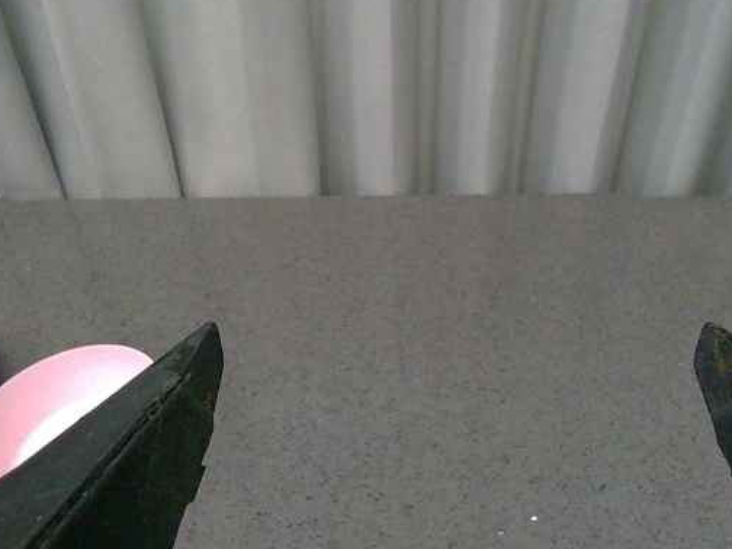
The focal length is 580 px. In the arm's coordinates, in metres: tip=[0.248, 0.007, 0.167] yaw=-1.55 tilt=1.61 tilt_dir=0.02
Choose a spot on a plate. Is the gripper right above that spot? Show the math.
Plate: pixel (61, 388)
Where the gripper would land: below the picture
Error right in the picture ≈ -0.262 m
Error up in the picture ≈ 0.235 m
Picture right, in the arm's axes = (cos(yaw), sin(yaw)) = (cos(-1.55), sin(-1.55)) = (0.021, -1.000)
Picture up, in the arm's axes = (-sin(yaw), cos(yaw)) = (1.000, 0.021)
Move = error right * picture right + error up * picture up = -0.262 * (0.021, -1.000) + 0.235 * (1.000, 0.021) = (0.229, 0.267) m
Goal = tip + move = (0.248, 0.007) + (0.229, 0.267) = (0.477, 0.274) m
Length of the move = sqrt(0.229^2 + 0.267^2) = 0.352 m
Lined up (within 0.02 m)? 0.352 >= 0.02, so no
